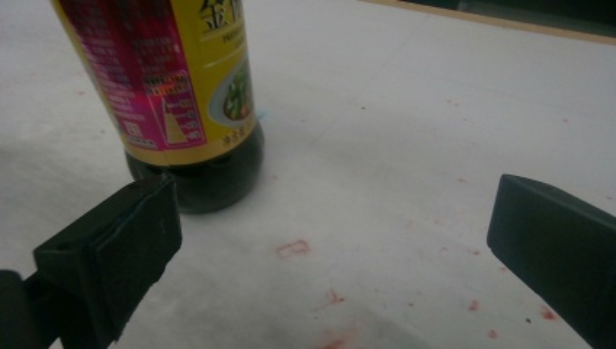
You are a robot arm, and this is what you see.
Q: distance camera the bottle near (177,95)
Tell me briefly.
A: That's 107 mm.
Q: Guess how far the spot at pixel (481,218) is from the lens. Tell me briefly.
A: 154 mm.
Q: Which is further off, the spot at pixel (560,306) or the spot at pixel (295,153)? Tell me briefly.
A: The spot at pixel (295,153) is deeper.
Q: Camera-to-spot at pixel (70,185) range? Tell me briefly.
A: Looks like 163 mm.
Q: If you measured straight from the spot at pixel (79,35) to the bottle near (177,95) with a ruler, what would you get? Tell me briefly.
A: My estimate is 32 mm.
